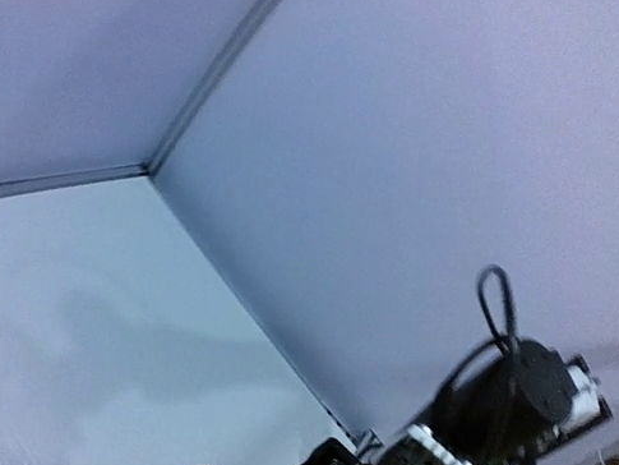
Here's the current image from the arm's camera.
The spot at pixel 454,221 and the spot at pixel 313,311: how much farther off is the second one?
0.132 m.

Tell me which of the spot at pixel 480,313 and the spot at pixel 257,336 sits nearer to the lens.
The spot at pixel 480,313.

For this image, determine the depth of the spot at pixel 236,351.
0.718 m.

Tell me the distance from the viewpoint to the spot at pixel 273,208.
0.789 m.

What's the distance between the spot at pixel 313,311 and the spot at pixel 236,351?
0.159 m.

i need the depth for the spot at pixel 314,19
0.694 m.

